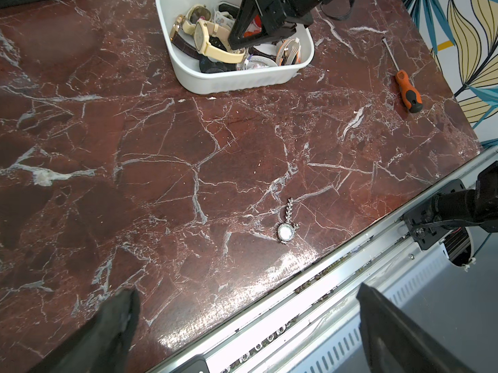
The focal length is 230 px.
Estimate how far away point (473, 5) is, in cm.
56.3
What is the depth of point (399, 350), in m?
0.07
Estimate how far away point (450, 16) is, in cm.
60.6
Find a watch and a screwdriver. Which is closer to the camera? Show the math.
Watch: at (208, 29), depth ≈ 36.8 cm
Screwdriver: at (410, 94), depth ≈ 51.3 cm
Comparison: 36.8 < 51.3
Closer to the camera: watch
